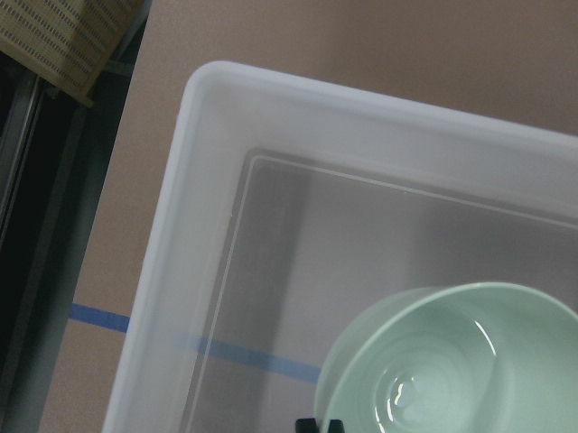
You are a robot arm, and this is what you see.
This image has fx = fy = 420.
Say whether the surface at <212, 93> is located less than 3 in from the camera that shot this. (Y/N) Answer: N
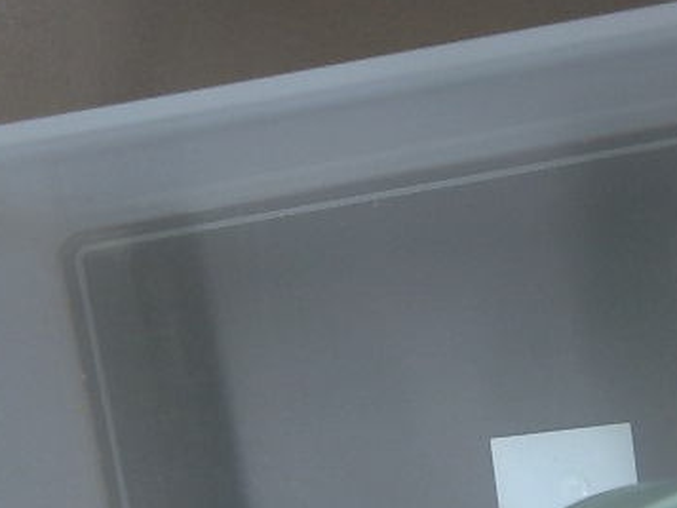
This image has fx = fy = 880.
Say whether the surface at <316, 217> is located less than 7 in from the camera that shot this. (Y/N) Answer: N
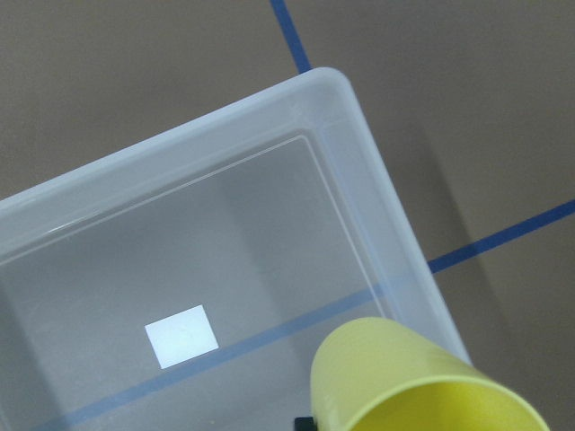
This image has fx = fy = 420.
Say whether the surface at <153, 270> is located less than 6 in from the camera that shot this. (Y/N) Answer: N
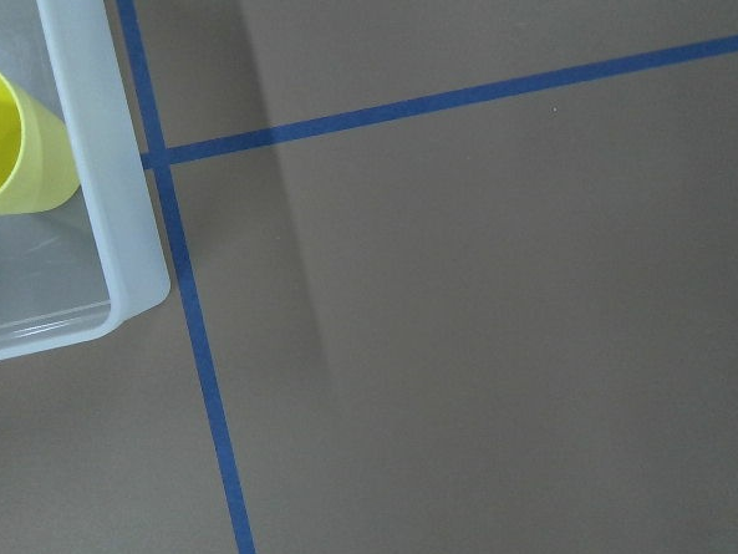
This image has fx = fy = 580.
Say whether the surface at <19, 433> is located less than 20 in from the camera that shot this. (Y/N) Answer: Y
